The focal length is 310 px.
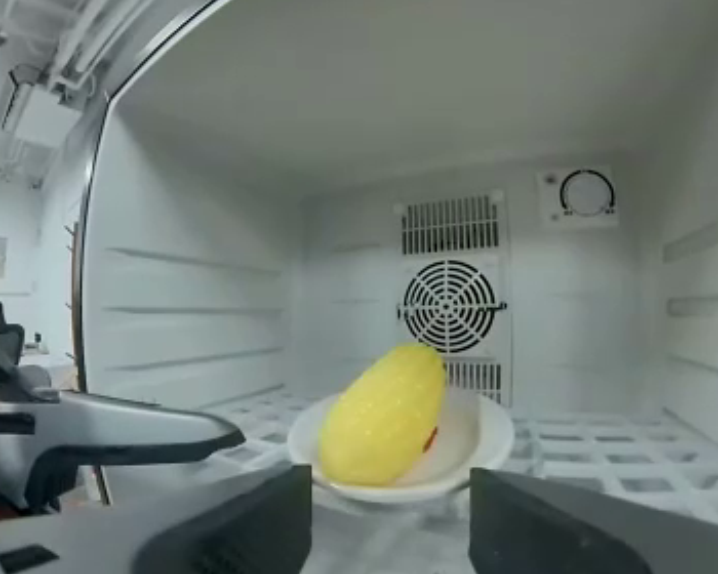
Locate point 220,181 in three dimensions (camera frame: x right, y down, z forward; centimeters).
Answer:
(-12.4, -9.6, 26.5)

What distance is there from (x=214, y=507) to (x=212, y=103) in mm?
230

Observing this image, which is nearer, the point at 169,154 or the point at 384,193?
the point at 169,154

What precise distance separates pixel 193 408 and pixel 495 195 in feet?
1.020

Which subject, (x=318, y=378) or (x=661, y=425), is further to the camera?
(x=318, y=378)

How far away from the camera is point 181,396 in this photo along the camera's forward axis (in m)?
0.221

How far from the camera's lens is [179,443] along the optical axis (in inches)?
3.85

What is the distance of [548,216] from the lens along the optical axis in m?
0.228

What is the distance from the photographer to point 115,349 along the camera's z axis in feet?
0.597

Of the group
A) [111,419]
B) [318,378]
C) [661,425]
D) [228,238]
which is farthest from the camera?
[318,378]

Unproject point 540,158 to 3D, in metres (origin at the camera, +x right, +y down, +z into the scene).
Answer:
(0.152, -0.113, 0.232)

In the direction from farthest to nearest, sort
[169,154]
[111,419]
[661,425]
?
1. [169,154]
2. [661,425]
3. [111,419]

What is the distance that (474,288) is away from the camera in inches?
9.80

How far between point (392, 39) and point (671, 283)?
23.8 centimetres

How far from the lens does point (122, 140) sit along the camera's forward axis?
0.189 m

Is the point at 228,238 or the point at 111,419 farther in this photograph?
the point at 228,238

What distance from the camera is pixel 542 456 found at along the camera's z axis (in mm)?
136

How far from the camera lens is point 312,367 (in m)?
0.327

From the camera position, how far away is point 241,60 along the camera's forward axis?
0.157 metres

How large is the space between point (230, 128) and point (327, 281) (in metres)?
0.171

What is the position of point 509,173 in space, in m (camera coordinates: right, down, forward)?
(0.129, -0.101, 0.245)

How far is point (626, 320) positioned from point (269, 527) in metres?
0.267

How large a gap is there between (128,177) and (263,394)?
0.225 m
